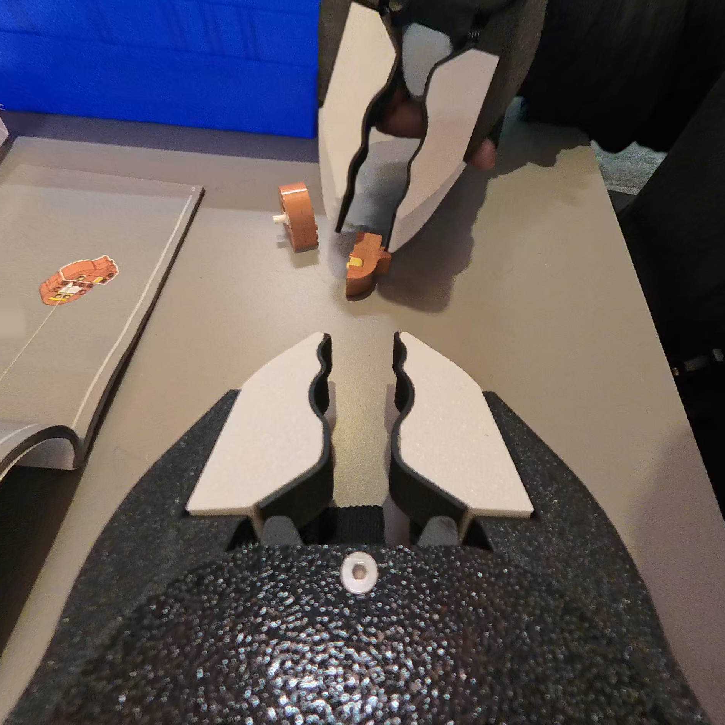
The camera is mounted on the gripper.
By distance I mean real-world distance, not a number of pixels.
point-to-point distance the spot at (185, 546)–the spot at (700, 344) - 28.8 cm
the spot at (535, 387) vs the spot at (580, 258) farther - The spot at (580, 258)
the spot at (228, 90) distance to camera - 23.1 cm
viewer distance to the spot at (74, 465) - 13.9 cm
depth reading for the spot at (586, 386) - 18.5 cm
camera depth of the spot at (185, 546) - 5.6 cm
